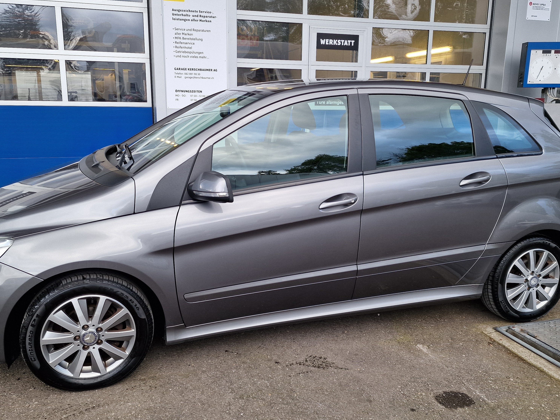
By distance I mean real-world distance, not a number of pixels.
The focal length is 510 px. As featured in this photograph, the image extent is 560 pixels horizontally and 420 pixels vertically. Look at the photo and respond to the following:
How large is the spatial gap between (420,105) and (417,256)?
982 millimetres

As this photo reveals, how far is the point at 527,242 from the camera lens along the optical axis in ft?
11.4

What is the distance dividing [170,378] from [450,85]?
262 cm

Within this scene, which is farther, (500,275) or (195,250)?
(500,275)

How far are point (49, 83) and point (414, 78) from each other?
5.25m

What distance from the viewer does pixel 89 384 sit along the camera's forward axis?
2667mm

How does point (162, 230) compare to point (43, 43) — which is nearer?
point (162, 230)

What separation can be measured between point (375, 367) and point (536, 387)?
876 millimetres

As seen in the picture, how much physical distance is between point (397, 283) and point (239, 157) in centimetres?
128

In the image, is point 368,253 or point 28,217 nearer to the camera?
point 28,217

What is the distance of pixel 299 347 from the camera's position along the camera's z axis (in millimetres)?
3201

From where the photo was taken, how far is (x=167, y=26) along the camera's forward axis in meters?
6.48

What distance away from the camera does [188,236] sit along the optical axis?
2718 millimetres

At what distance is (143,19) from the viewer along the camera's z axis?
6.67 m

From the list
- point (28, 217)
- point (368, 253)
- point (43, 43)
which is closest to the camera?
point (28, 217)

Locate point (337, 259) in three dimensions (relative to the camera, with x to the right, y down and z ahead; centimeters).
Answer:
(34, 30, 305)

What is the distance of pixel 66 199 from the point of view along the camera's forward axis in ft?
8.83

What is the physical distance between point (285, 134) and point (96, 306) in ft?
4.68

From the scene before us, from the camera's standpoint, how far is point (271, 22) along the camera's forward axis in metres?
7.18

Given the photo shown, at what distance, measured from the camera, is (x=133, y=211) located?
268cm

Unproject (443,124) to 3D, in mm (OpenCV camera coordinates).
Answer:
(1068, -562, 3356)

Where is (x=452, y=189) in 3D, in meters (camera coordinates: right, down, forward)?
(1.09, -0.13, 3.22)

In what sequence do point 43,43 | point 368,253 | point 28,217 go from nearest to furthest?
1. point 28,217
2. point 368,253
3. point 43,43
